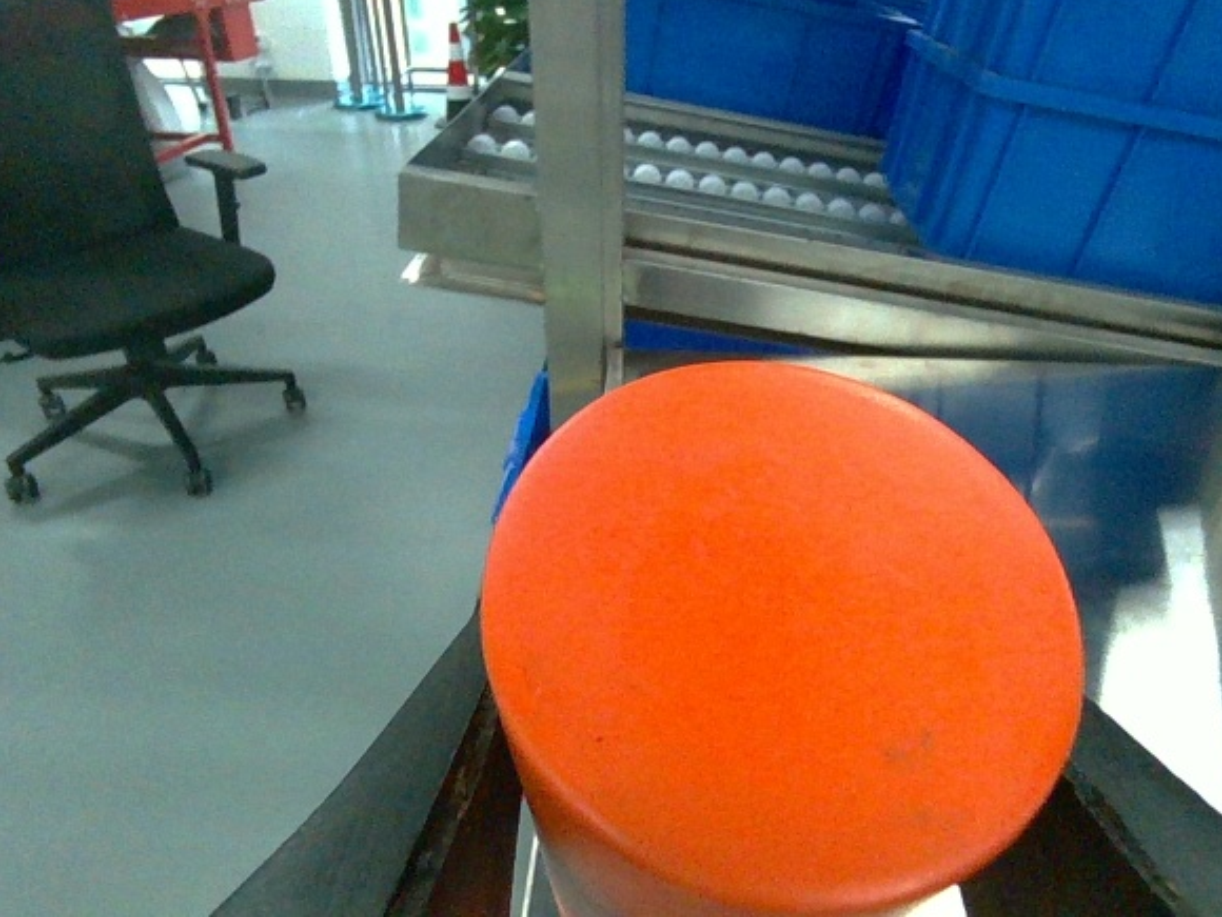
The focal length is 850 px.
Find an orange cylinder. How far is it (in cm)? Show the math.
Position in the image: (784, 631)
Endpoints: (485, 639), (1079, 639)
Size in pixels = 1079 - 485 = 594 px
Physical size ~ 4.6 cm
Distance = focal length * physical size / size in pixels = 850 * 4.6 / 594 = 6.6 cm
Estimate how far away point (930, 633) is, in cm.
6.3
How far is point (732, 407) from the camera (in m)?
0.072
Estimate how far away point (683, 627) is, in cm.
6.3
